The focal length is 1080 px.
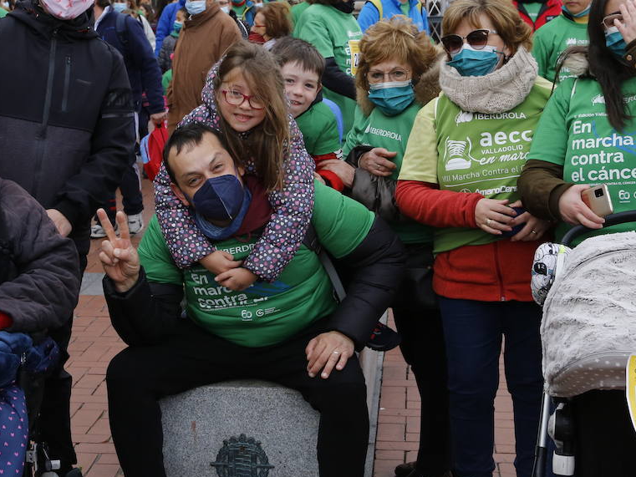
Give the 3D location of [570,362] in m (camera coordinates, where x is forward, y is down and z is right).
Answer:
(2.72, 0.30, 0.62)

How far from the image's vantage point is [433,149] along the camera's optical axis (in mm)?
3832

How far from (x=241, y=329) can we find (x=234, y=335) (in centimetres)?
4

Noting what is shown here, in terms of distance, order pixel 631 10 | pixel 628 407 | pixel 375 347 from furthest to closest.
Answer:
pixel 375 347 → pixel 631 10 → pixel 628 407

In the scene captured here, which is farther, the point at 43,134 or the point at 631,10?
the point at 43,134

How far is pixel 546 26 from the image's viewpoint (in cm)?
674

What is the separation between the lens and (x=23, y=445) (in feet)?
10.3

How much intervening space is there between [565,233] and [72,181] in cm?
179

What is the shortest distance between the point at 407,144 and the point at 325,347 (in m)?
0.85

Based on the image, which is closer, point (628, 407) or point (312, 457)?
point (628, 407)

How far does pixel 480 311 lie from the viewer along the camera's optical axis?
379 cm

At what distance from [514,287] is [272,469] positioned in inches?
41.7

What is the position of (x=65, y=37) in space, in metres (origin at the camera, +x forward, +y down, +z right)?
(4.05, -0.77, -0.96)

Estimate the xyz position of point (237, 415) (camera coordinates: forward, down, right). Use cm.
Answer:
(381, 62, -28)

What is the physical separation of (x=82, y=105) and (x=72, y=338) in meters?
2.62

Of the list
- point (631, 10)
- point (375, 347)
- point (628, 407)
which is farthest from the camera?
point (375, 347)

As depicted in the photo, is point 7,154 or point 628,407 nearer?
point 628,407

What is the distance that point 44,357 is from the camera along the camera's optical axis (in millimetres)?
3424

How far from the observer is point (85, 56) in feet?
13.4

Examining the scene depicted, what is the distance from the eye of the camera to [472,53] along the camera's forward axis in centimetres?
371

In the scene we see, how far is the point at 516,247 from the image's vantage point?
3736mm

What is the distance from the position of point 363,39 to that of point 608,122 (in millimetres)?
1145

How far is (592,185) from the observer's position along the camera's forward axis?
3442 millimetres
